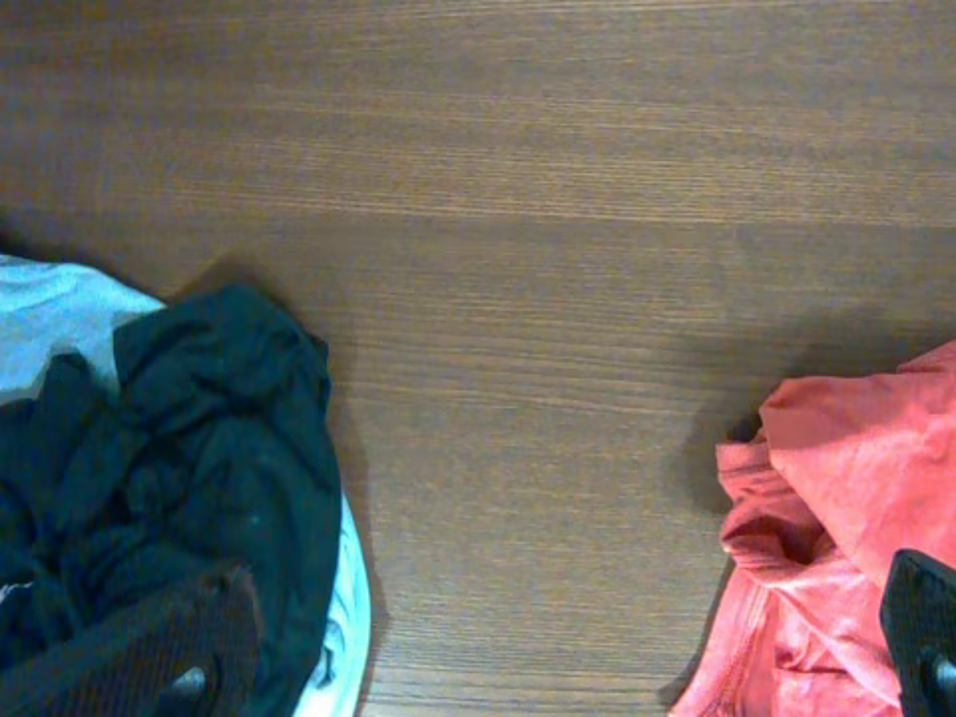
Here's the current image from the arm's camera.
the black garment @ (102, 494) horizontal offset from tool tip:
left 0.237 meters
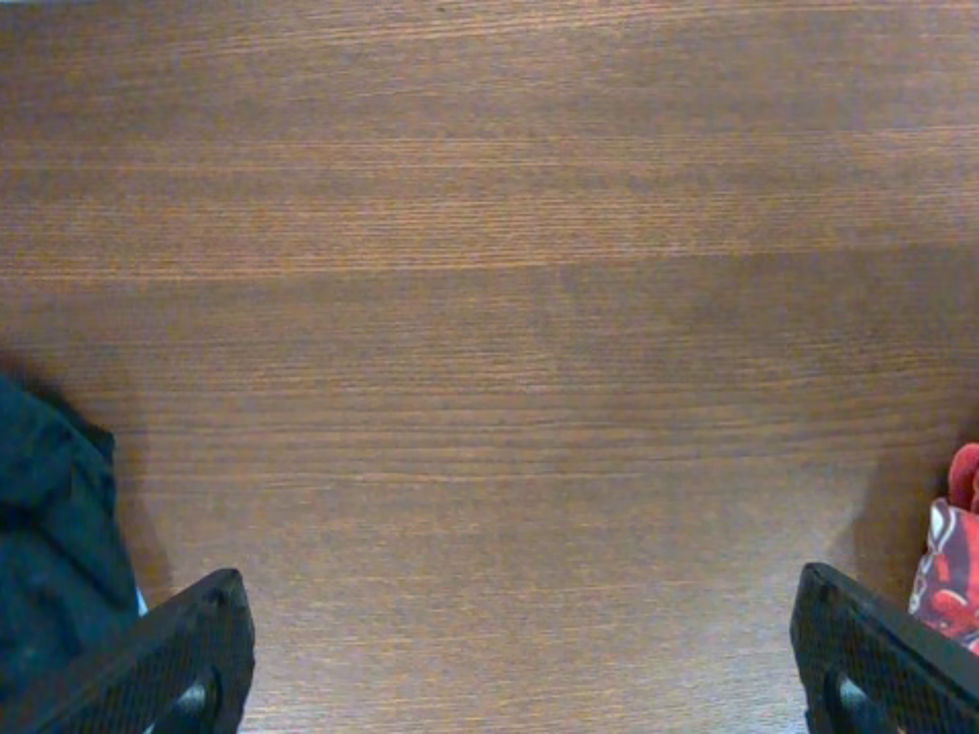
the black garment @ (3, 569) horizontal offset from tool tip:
left 0.233 meters
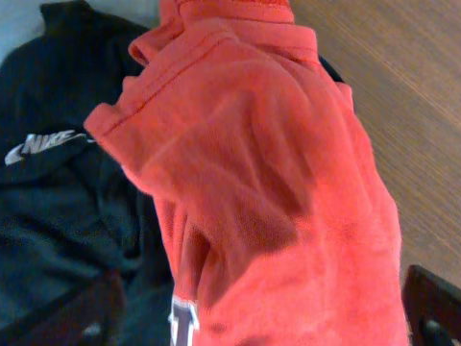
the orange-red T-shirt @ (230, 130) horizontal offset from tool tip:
left 0.015 meters
